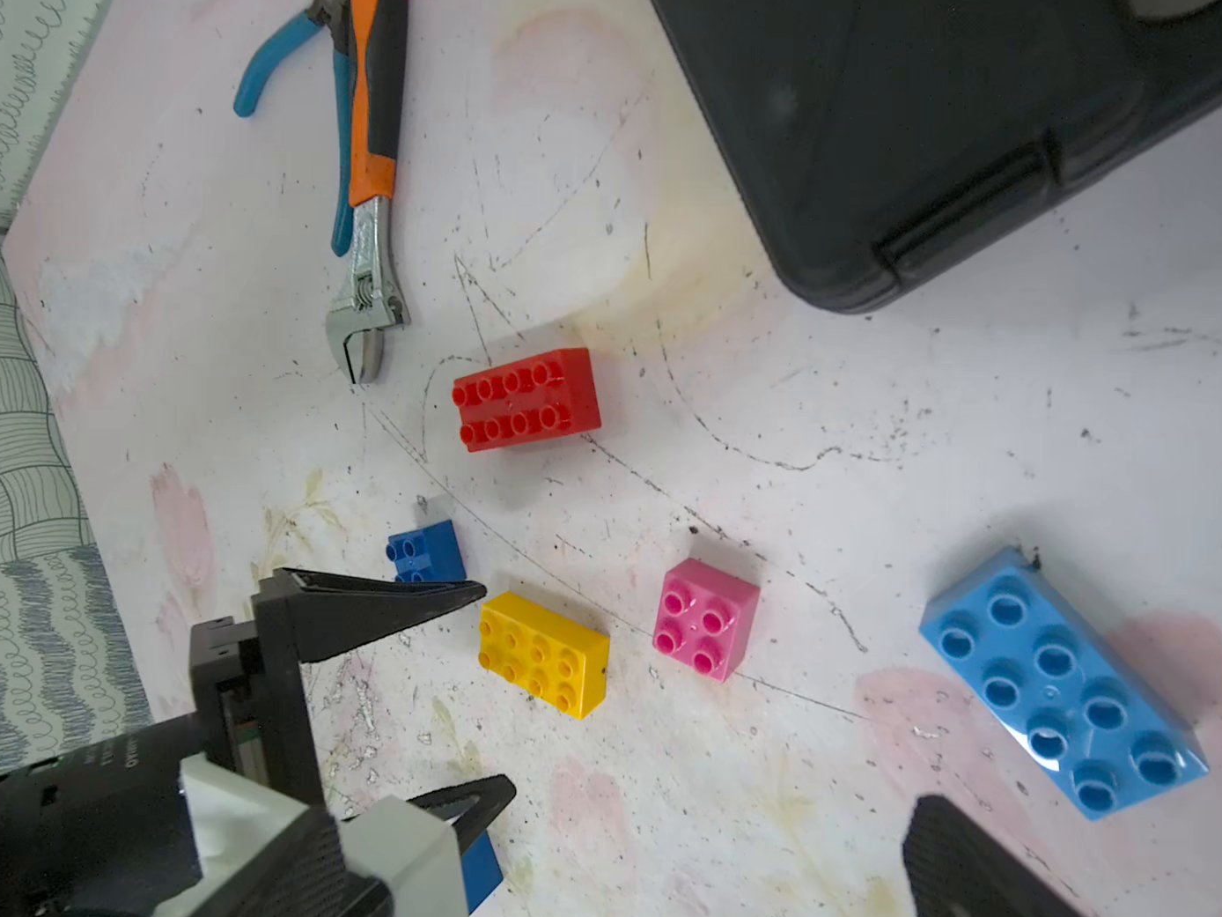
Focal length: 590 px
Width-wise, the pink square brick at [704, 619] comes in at 3.5 cm.
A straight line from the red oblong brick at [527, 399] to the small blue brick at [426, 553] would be 10.6 cm long.
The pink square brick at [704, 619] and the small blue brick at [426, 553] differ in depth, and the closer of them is the pink square brick.
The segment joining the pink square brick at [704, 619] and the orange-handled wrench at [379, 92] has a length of 25.8 cm.
